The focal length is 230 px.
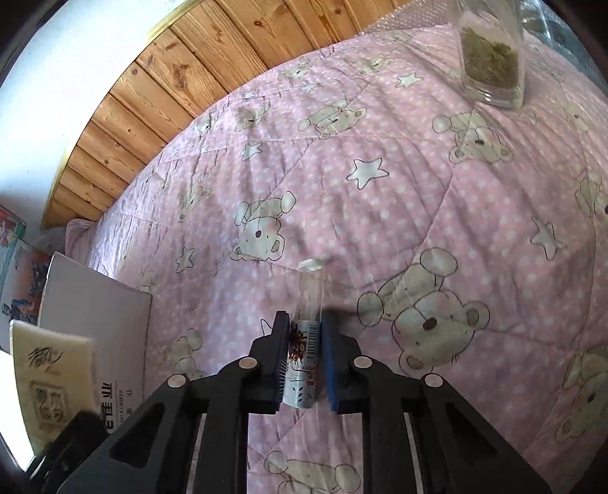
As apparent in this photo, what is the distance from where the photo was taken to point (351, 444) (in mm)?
89

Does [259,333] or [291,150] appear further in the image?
[291,150]

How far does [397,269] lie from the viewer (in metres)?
0.117

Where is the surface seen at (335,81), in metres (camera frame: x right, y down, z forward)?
(0.038, -0.211, 0.221)

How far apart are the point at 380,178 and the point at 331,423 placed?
0.491 feet

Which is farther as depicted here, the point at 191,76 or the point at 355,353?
the point at 191,76

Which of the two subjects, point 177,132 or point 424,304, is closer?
point 424,304

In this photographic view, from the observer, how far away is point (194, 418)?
61 millimetres

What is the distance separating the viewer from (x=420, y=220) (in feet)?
0.395

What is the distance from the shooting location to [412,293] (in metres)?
0.109

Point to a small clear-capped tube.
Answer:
(306,342)

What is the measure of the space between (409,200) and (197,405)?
0.148 metres

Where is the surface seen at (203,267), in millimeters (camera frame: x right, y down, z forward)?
(-85, 8, 186)

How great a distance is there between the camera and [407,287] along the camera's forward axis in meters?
0.111

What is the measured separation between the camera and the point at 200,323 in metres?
0.165

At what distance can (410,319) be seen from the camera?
0.104 metres

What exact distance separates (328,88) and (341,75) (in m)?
0.033

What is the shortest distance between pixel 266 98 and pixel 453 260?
1.032 ft
